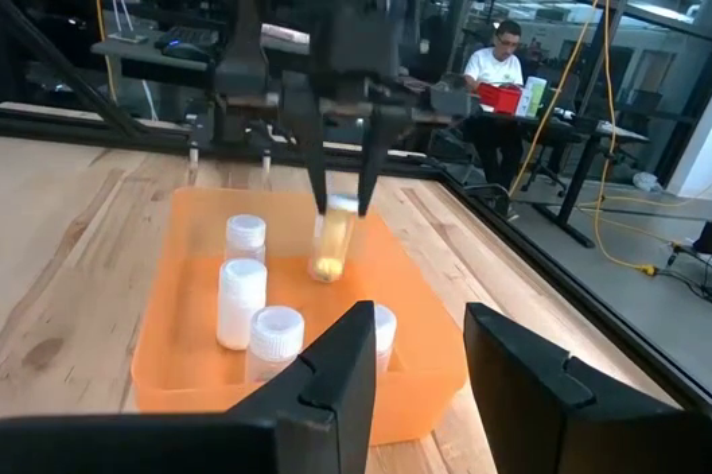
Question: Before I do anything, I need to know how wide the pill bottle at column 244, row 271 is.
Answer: Approximately 31 mm.

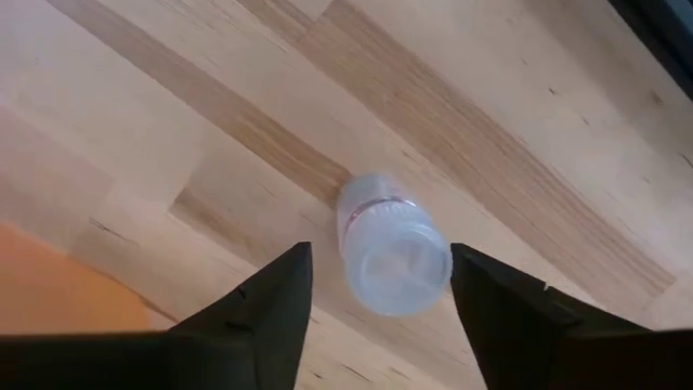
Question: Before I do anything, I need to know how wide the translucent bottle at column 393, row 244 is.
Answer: Approximately 29 mm.

